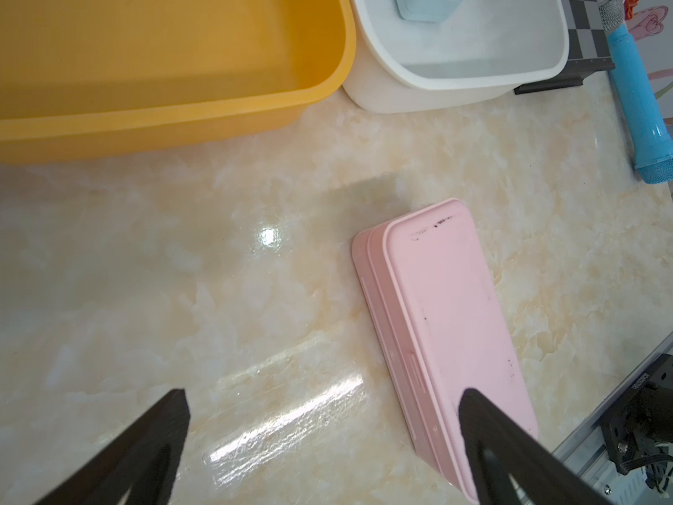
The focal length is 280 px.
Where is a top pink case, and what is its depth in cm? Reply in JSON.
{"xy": [419, 261], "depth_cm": 19.8}
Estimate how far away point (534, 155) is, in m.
0.354
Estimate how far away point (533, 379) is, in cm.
31.8
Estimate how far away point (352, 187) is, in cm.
25.2
